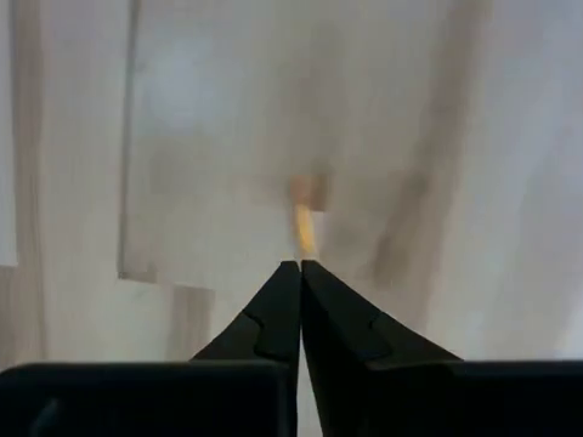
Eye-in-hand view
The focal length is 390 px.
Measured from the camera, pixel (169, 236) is 0.174 m away.
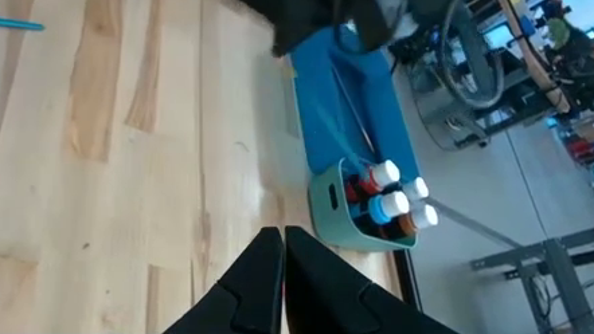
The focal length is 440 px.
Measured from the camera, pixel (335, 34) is 0.703 m away.
